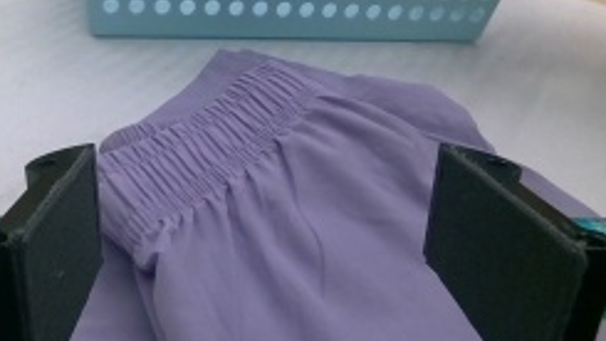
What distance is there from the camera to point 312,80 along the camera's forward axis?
273 mm

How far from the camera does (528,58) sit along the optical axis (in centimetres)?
40.5

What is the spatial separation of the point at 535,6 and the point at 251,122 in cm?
34.3

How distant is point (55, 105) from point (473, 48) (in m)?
0.289

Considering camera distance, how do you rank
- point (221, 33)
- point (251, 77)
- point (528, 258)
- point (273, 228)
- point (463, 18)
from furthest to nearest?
point (463, 18) > point (221, 33) > point (251, 77) > point (273, 228) > point (528, 258)

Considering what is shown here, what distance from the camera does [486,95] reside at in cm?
35.6

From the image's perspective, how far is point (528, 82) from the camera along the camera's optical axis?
37.8 cm

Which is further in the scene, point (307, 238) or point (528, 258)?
point (307, 238)

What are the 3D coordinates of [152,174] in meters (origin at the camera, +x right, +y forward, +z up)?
(-0.057, 0.198, -0.001)

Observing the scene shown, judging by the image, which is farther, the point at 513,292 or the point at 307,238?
the point at 307,238

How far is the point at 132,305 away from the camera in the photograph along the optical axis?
0.181 meters

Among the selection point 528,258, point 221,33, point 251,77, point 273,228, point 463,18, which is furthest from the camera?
point 463,18

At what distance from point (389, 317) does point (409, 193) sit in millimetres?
60

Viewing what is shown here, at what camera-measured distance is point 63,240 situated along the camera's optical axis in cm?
8.2

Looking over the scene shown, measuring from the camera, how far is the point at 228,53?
315mm

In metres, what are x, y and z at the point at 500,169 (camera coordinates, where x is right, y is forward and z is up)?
(0.034, 0.102, 0.000)

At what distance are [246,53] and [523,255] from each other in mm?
256

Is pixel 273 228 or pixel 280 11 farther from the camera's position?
pixel 280 11

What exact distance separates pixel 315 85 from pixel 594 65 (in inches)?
9.87

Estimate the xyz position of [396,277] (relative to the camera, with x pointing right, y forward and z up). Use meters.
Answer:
(0.036, 0.223, -0.043)

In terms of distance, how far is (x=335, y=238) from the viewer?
0.725 feet

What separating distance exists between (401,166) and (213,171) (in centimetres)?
8.7

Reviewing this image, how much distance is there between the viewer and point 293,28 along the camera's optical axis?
35.1cm
